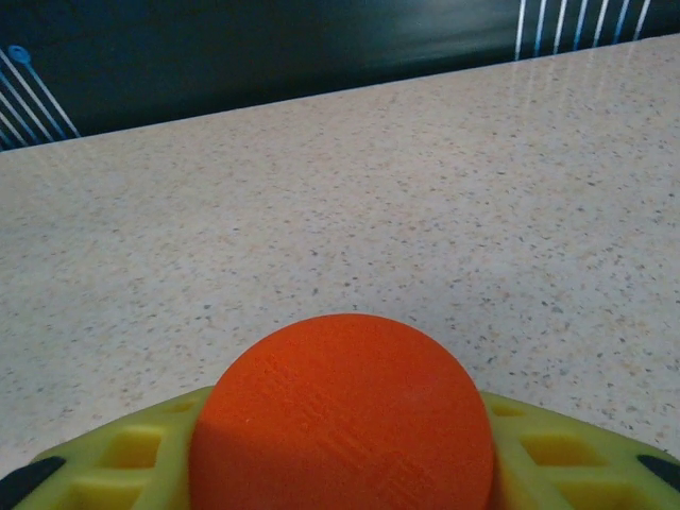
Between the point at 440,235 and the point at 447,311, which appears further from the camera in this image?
the point at 440,235

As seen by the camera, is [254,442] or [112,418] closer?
[254,442]

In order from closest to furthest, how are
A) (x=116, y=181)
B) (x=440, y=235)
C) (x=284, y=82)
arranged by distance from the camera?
1. (x=440, y=235)
2. (x=116, y=181)
3. (x=284, y=82)

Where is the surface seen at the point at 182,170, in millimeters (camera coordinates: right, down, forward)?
(-147, -82, 382)

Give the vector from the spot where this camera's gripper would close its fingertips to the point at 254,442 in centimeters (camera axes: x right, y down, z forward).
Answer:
(-1.6, -0.4, -2.5)

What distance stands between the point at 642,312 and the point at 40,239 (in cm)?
43.9

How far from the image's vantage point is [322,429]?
6.7 cm

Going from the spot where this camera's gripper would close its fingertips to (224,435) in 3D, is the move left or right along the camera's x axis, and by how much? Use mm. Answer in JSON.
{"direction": "left", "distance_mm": 21}

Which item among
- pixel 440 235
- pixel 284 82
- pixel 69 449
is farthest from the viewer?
pixel 284 82

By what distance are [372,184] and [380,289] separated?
3.93 inches

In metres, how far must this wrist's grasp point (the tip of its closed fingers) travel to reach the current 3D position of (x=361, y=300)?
0.157

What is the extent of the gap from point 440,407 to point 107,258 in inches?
12.64

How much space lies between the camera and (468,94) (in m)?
0.375

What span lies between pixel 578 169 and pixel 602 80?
0.125m

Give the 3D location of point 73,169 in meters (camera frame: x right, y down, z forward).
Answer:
(-0.275, -0.092, 0.423)

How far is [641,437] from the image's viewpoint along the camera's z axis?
176 millimetres

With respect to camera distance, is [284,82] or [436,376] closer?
[436,376]

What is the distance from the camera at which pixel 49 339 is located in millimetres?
277

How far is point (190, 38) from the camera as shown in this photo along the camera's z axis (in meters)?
0.415

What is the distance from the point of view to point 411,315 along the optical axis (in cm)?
23.7

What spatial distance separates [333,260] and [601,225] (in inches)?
6.59

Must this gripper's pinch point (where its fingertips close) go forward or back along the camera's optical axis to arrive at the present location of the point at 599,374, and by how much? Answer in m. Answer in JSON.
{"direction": "forward", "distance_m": 0.103}

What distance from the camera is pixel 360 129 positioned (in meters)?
0.370

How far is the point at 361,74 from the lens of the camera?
1.440 feet

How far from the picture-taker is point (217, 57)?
0.429m

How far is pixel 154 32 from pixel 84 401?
35.5cm

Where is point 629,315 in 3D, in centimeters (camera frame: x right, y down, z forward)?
(14.8, 2.9, 21.2)
